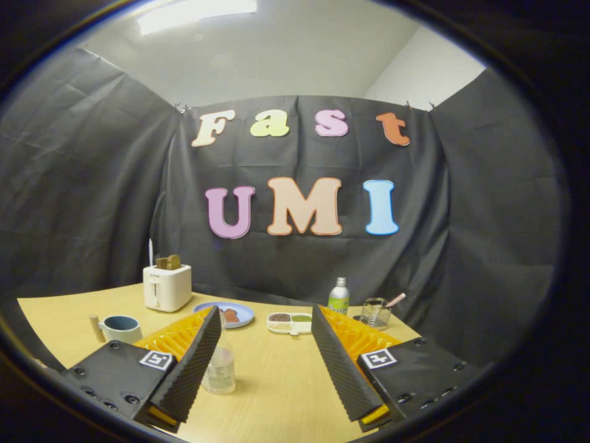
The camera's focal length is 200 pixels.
(1) What's the camera's distance to pixel x=171, y=219, in centimetres?
Solution: 105.4
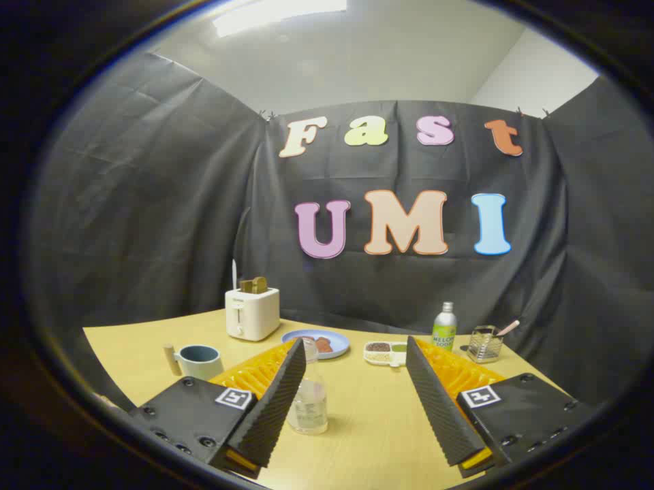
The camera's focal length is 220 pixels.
(2) What's the camera's distance to the small divided dish located at x=385, y=352, in centimetres?
Solution: 53.7
